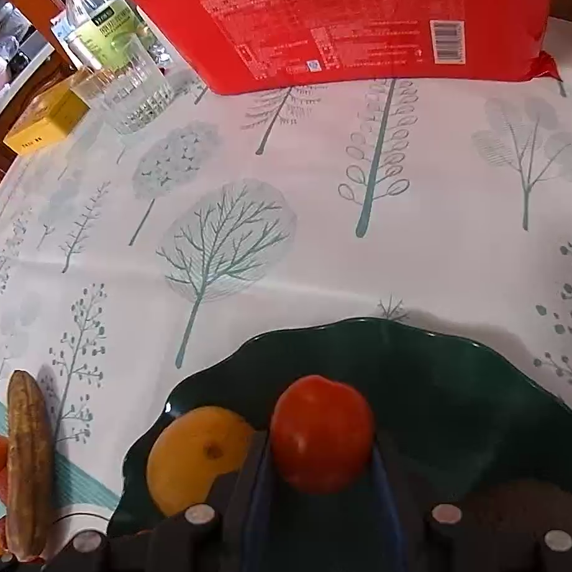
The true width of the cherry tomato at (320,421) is 3.3 cm.
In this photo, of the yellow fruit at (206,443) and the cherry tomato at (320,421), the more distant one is the yellow fruit.
